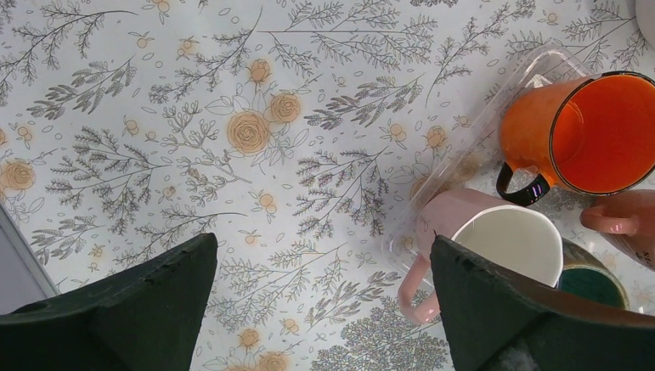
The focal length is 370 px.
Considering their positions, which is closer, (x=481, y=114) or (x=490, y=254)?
(x=490, y=254)

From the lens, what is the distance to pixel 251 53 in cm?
32.8

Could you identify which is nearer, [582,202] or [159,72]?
[159,72]

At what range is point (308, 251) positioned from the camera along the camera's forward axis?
36.0 centimetres

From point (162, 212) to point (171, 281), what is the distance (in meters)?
0.271

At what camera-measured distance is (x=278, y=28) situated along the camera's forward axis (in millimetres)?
325

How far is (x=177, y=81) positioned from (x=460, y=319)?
1.024 feet

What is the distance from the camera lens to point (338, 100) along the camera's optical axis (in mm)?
337

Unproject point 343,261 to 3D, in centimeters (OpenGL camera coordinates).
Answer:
(1.6, -7.5, -36.2)

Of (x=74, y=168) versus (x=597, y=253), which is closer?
(x=74, y=168)

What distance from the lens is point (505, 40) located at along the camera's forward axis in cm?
33.1

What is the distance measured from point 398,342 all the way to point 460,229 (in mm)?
194

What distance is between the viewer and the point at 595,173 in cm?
29.6

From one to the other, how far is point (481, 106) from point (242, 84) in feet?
0.724

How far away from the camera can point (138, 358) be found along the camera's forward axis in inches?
3.41

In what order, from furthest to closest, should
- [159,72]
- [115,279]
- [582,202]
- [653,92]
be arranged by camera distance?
[582,202] > [159,72] > [653,92] > [115,279]

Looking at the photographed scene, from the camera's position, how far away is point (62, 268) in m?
0.357

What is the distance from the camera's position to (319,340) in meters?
0.376

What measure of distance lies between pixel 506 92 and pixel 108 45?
363 millimetres

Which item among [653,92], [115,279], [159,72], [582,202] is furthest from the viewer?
[582,202]

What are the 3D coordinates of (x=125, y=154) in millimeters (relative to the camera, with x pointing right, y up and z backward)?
(-190, 29, -340)

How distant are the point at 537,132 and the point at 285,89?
0.211m

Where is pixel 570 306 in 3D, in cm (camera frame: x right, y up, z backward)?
(5.1, -2.5, -7.5)
